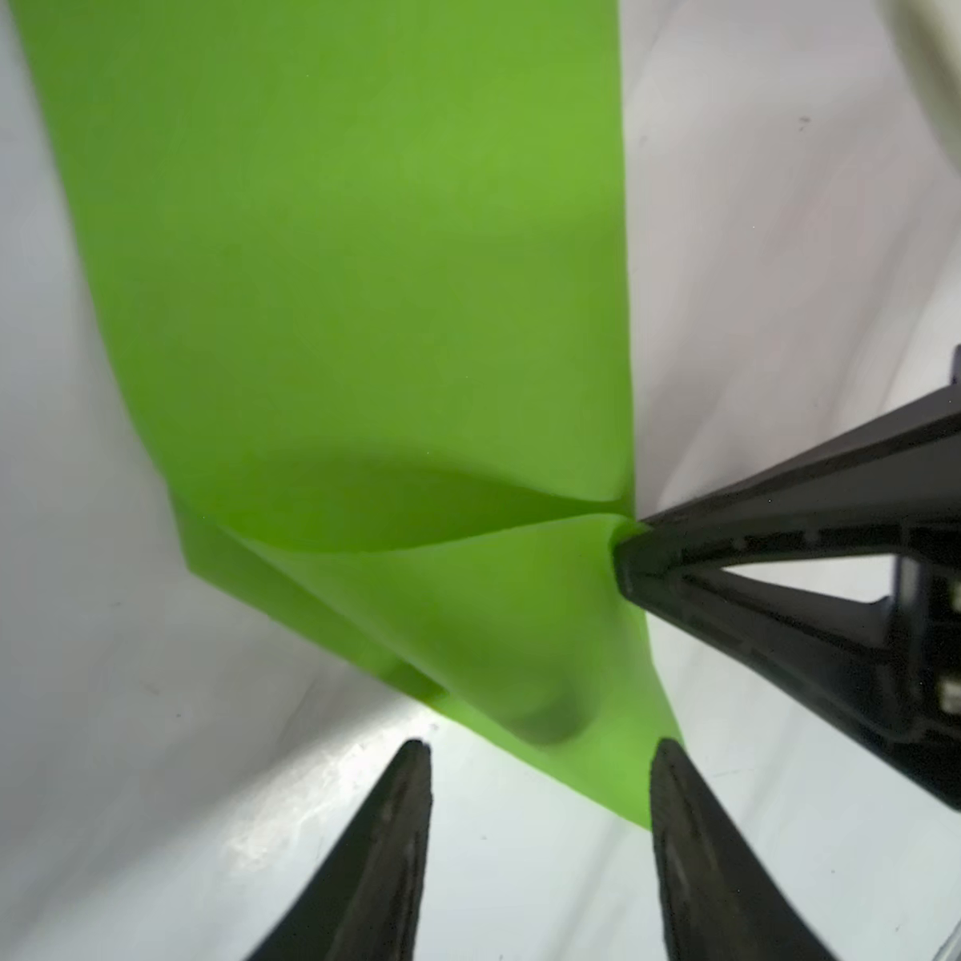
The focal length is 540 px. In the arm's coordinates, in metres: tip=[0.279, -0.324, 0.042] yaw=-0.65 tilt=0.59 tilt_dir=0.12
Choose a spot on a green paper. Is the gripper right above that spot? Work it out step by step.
Green paper: at (363, 291)
Where the gripper would land: (483, 709)
Error right in the picture ≈ -0.023 m
Error up in the picture ≈ 0.082 m
Picture right, in the arm's axes = (cos(yaw), sin(yaw)) = (cos(-0.65), sin(-0.65)) = (0.796, -0.605)
Picture up, in the arm's axes = (-sin(yaw), cos(yaw)) = (0.605, 0.796)
Move = error right * picture right + error up * picture up = -0.023 * (0.796, -0.605) + 0.082 * (0.605, 0.796) = (0.031, 0.079) m
New position = tip + move = (0.279, -0.324) + (0.031, 0.079) = (0.310, -0.245) m
Distance to move = sqrt(0.031^2 + 0.079^2) = 0.085 m
Lined up (within 0.02 m)? 0.085 >= 0.02, so no
